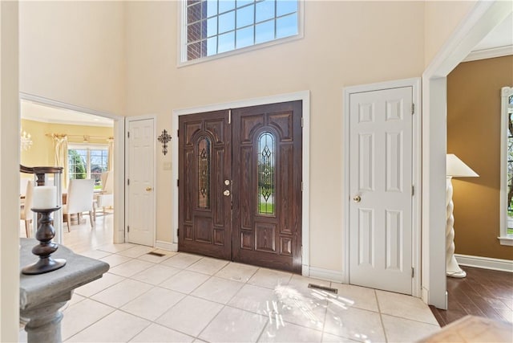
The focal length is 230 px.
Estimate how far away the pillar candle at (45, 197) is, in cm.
104.2
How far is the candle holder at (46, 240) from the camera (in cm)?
97.0
